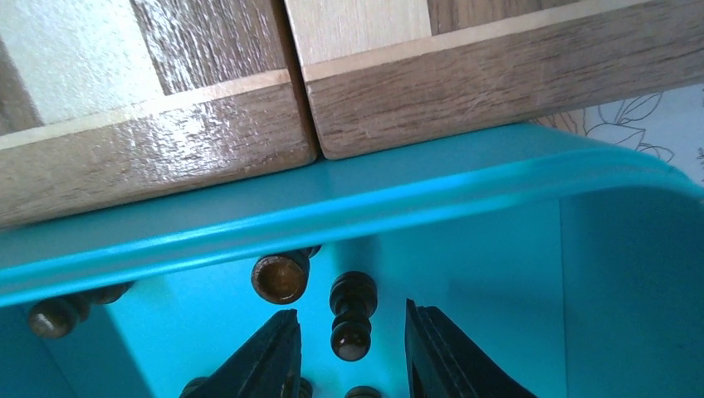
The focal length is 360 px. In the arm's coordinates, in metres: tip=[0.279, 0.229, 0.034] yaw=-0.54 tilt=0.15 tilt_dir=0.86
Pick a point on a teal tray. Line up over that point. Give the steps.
Teal tray: at (515, 274)
Where the gripper would land: (360, 322)
Offset right in the image ≈ 0.051 m
Offset up in the image ≈ 0.003 m
Image right, in the arm's axes = (cos(yaw), sin(yaw)) = (cos(-0.54), sin(-0.54)) = (0.858, -0.514)
Image up, in the arm's axes = (-sin(yaw), cos(yaw)) = (0.514, 0.858)
Move = offset right × image right + offset up × image up = 0.051 × (0.858, -0.514) + 0.003 × (0.514, 0.858) = (0.045, -0.024) m
Target = tip + move = (0.279, 0.229) + (0.045, -0.024) = (0.324, 0.205) m
Distance to move = √(0.045² + (-0.024)²) = 0.051 m
Lined up before the move (within 0.02 m)? 0.051 ≥ 0.02, so no
